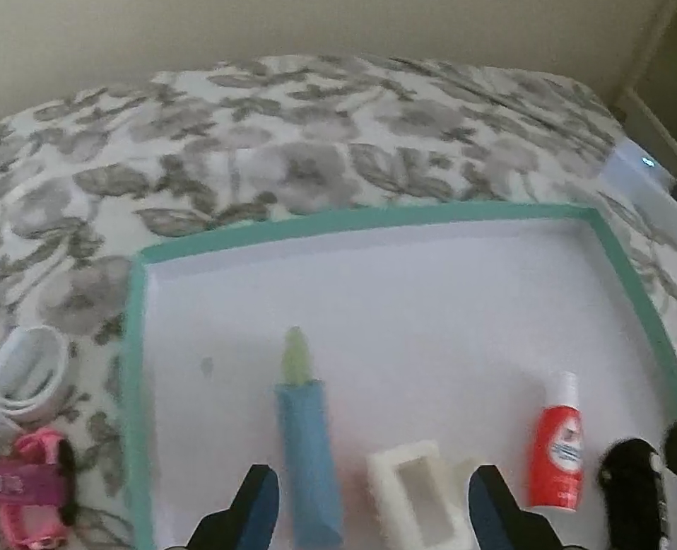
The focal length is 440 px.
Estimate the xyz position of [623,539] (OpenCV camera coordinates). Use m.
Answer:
(0.140, 0.122, 0.148)

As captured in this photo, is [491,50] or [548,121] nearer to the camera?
[548,121]

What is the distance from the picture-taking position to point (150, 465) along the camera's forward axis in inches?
7.16

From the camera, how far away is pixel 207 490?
177 millimetres

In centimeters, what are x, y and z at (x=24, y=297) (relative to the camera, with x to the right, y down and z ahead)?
(-21.5, 0.3, 24.1)

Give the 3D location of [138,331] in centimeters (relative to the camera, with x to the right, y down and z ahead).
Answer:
(-10.2, 2.4, 20.3)

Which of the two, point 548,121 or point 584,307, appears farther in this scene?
point 548,121

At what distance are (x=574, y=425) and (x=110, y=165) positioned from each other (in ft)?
1.133

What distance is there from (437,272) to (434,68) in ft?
0.900

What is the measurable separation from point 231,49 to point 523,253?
1.226ft

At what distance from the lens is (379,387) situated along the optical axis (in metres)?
0.210

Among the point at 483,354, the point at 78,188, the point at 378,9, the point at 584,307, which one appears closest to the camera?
the point at 483,354

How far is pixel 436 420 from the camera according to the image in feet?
0.655

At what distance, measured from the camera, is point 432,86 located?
39.0 cm

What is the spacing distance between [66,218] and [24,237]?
1.53 inches

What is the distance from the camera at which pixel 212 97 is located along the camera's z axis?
36.8 centimetres

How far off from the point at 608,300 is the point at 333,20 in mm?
389

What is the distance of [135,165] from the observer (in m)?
0.290

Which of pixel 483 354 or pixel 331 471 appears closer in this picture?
pixel 331 471

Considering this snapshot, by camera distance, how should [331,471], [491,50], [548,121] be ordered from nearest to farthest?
[331,471]
[548,121]
[491,50]

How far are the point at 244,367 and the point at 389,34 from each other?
0.404m

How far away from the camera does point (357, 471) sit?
18.4 centimetres

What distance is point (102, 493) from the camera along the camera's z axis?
174 mm
